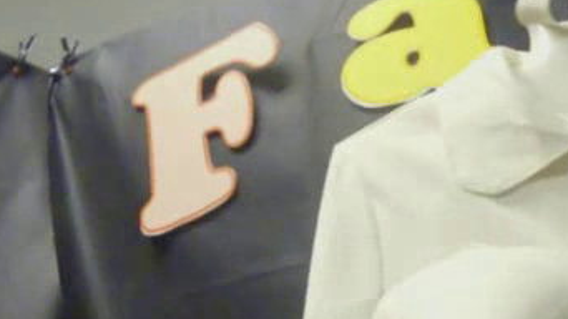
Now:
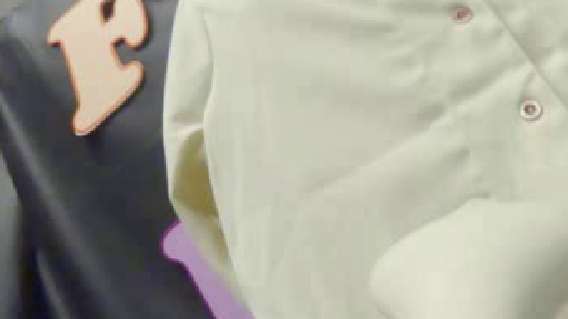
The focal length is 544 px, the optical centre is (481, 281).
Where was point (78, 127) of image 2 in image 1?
[147, 223]
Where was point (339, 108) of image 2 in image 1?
out of view
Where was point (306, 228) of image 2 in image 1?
out of view
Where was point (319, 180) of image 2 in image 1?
out of view
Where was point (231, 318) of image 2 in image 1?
out of view
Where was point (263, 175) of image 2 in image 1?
out of view
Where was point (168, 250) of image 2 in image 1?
out of view
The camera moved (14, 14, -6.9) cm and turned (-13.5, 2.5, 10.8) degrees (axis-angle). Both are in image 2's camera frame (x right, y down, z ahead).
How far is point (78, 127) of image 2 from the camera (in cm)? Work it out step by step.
Same point in image 1: (147, 223)
Lens distortion: too large to triangulate
Depth ≈ 67.7 cm
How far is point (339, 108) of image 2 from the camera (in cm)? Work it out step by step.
Same point in image 1: out of view, so can't triangulate
Depth ≈ 33.6 cm
